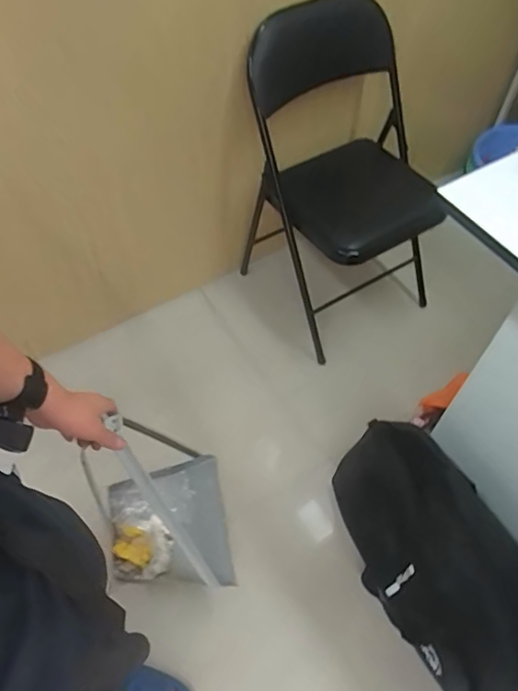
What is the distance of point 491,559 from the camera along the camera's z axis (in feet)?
3.15

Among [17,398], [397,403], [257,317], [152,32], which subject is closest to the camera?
[17,398]

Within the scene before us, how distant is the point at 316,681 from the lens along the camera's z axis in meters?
1.16

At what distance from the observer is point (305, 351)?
1692 mm

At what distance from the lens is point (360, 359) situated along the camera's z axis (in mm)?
1675

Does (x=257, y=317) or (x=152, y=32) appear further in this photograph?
(x=257, y=317)

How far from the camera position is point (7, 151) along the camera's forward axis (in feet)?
3.98

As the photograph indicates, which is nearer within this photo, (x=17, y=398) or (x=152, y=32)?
(x=17, y=398)

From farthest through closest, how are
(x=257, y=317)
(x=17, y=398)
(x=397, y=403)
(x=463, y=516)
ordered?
(x=257, y=317)
(x=397, y=403)
(x=463, y=516)
(x=17, y=398)

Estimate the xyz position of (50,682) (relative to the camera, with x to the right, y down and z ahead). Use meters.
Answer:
(-0.160, 0.257, 0.385)

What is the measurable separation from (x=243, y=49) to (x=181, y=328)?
29.08 inches

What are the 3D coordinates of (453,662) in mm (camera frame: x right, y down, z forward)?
(393, 640, 1032)

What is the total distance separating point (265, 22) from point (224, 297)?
756 millimetres

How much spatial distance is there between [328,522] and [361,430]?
274mm

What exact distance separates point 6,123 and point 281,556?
3.837ft

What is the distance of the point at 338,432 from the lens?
150.6 cm

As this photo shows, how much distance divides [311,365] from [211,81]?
81.7cm

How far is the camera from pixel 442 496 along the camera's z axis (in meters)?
1.06

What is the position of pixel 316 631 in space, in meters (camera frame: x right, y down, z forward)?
(0.136, 0.671, 1.198)

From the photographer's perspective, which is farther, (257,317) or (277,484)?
(257,317)

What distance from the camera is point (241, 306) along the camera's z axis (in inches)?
69.46

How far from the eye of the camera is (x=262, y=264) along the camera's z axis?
5.781ft

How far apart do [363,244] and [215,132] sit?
19.26 inches
